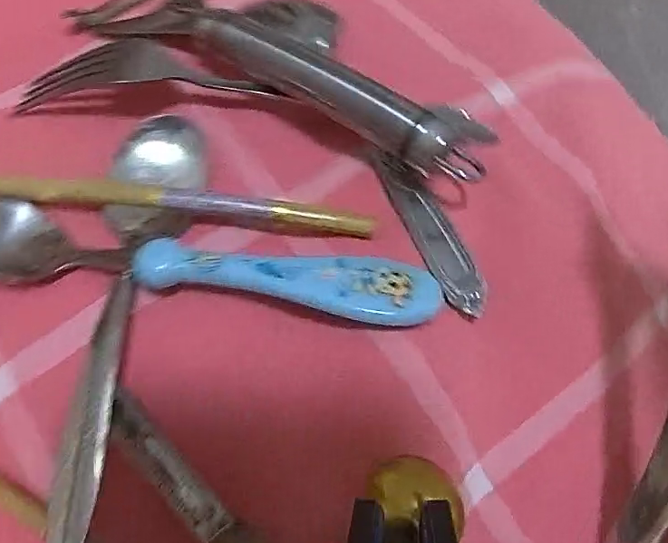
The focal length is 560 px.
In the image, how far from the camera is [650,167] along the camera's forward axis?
0.217 meters

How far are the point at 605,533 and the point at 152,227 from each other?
0.169 metres

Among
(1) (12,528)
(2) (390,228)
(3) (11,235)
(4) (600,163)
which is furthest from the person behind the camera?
(4) (600,163)

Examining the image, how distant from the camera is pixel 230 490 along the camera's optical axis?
13.3 centimetres

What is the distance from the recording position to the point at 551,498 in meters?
0.146

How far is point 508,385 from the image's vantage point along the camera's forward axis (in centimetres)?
15.8

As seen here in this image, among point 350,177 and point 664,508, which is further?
point 350,177

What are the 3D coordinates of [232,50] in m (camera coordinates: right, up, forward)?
(-0.036, 0.077, 0.181)

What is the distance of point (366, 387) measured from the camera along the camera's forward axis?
152 mm

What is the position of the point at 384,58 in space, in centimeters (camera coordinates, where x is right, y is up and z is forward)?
(1.8, 8.6, 21.3)

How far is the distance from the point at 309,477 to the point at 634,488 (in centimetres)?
10.7

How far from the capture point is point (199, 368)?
5.84 inches

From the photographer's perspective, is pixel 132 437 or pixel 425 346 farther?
pixel 425 346

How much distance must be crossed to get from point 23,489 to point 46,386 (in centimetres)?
2.9

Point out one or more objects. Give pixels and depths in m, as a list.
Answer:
- steel peeler (317,83): 0.171 m
- fork (109,71): 0.172 m
- blue-handled spoon (300,282): 0.151 m

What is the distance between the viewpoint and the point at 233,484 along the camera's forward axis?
13.4 centimetres

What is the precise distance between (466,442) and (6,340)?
0.449ft

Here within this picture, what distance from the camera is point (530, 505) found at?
0.144 meters
